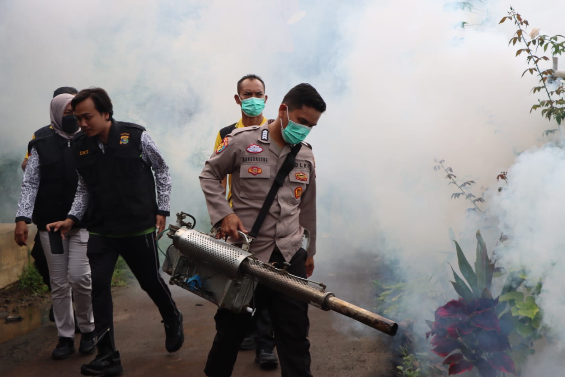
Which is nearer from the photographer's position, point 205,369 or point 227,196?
point 205,369

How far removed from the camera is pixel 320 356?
4082 millimetres

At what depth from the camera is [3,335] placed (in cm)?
476

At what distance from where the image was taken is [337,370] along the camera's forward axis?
3.83 m

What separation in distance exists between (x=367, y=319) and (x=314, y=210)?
110 cm

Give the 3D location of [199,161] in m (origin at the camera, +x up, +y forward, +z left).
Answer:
(0.38, 7.90, 1.17)

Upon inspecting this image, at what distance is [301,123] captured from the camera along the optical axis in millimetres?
2926

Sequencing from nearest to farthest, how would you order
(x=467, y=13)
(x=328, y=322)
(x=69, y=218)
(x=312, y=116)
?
(x=312, y=116) → (x=69, y=218) → (x=328, y=322) → (x=467, y=13)

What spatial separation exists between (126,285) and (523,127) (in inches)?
174

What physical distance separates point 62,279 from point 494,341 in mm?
3012

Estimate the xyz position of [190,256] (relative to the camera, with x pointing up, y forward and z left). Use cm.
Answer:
(-34, 277, 45)

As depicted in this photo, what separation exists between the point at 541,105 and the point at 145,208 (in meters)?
3.13

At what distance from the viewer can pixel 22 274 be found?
20.4 feet

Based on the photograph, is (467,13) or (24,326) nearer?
(24,326)

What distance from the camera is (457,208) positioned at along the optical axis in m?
5.04

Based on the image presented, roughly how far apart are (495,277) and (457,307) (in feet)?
1.41

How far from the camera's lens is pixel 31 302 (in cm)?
572

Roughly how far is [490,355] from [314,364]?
130cm

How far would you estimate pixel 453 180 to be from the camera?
512 cm

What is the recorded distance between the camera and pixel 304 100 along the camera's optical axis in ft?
9.52

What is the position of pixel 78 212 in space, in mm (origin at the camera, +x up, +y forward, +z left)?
(-166, 3930, 1419)

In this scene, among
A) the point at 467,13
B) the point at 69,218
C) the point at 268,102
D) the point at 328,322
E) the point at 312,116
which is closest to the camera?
the point at 312,116
